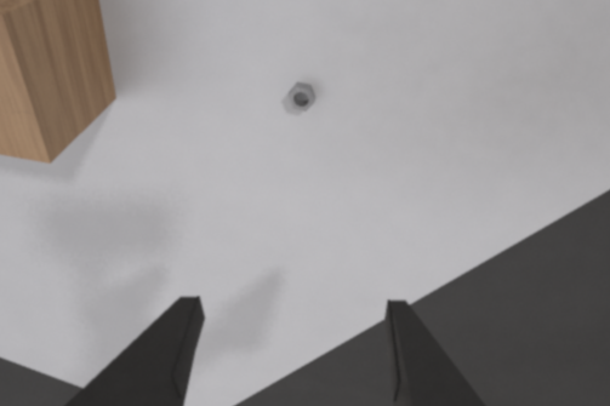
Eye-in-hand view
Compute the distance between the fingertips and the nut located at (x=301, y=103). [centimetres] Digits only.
8.4
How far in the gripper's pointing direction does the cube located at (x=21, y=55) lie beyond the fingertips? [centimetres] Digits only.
3.5
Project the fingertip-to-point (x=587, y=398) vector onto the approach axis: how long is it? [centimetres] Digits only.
7.7
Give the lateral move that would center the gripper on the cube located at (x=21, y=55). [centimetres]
left by 7.7
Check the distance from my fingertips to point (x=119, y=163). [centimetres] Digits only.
12.5
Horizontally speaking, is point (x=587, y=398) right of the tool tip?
Yes
